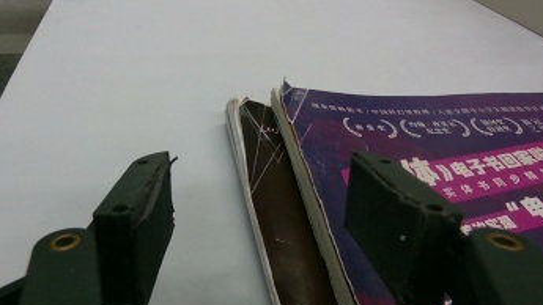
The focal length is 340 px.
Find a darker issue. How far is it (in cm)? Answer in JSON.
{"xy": [285, 222], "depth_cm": 13.8}
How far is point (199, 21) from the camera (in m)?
0.286
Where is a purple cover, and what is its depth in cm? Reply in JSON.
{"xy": [450, 158], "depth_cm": 16.8}
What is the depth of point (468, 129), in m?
0.186
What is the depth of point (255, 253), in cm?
13.5
